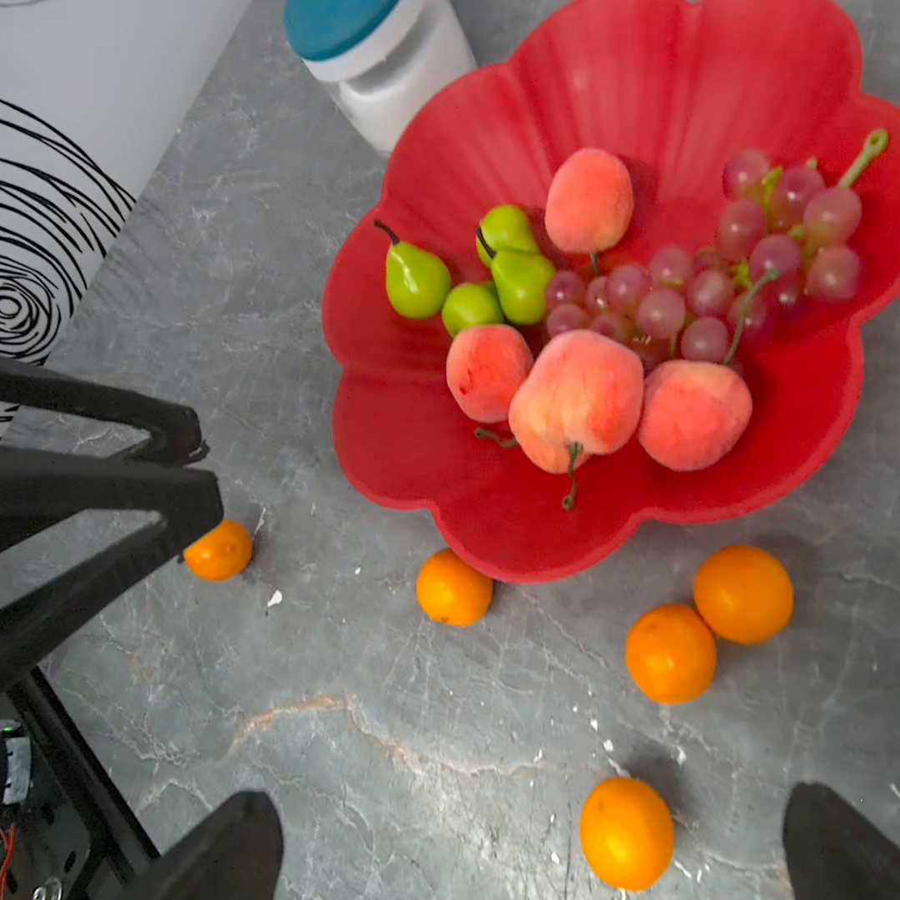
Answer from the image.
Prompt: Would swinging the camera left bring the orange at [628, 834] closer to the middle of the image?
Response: no

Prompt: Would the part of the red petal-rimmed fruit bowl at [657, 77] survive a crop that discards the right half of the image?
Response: no

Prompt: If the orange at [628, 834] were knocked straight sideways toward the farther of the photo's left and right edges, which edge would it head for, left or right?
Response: left

